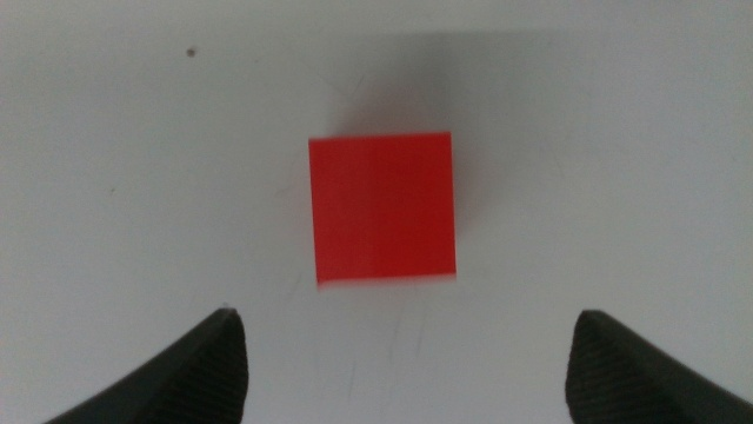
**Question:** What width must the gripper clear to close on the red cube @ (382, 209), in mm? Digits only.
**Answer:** 47

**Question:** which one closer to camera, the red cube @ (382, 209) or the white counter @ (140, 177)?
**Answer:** red cube

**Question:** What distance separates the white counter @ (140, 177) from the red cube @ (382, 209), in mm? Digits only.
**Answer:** 120

